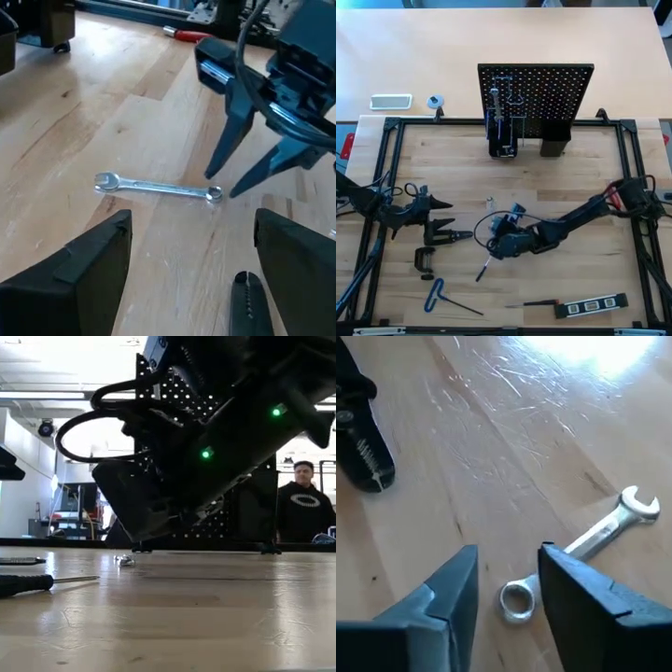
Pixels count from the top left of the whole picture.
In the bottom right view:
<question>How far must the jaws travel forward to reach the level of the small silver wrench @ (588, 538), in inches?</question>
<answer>Approx. 1.5 inches.</answer>
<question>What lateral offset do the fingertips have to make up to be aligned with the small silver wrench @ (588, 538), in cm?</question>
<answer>Right 4.1 centimetres.</answer>
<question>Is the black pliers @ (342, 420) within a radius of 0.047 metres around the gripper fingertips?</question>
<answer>No.</answer>
